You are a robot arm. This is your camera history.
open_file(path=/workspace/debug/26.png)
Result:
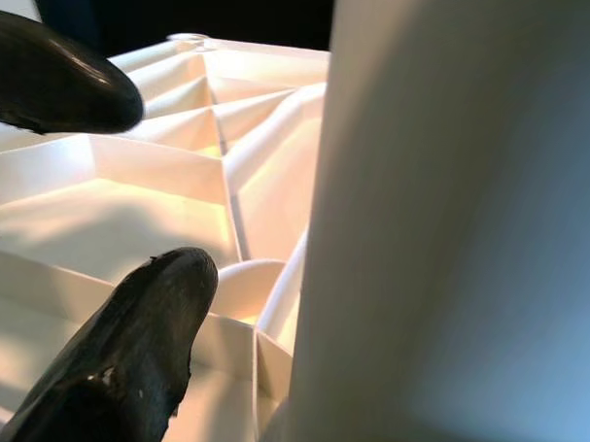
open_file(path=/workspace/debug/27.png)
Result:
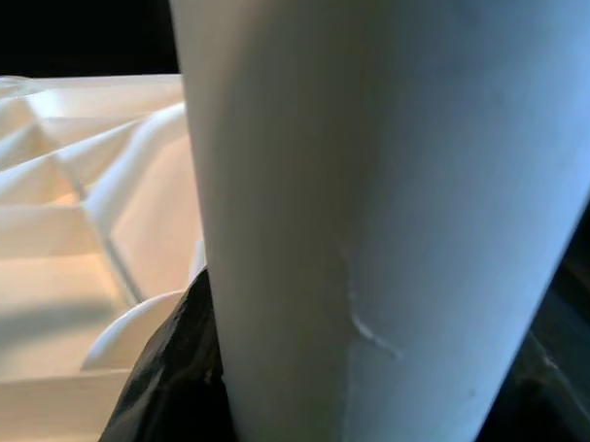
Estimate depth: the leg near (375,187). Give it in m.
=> Looks like 0.047 m.
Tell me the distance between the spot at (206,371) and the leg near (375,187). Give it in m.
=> Roughly 0.037 m.
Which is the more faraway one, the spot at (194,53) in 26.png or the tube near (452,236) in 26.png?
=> It would be the spot at (194,53) in 26.png.
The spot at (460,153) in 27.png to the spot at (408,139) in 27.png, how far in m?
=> Somewhere around 0.006 m.
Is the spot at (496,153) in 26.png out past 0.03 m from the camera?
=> Yes
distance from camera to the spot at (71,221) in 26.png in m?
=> It's about 0.178 m away.
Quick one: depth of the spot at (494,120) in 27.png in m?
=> 0.043 m.
